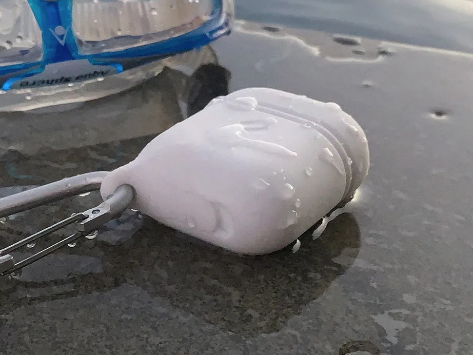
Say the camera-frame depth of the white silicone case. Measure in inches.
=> 10.9 inches, roughly.
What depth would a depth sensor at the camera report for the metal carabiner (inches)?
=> 11.7 inches from the camera.
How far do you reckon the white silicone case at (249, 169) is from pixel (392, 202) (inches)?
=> roughly 2.2 inches
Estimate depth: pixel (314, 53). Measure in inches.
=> That's 16.5 inches.
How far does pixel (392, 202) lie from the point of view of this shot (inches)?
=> It's 12.3 inches away.
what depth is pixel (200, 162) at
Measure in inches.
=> It's roughly 11.1 inches from the lens.
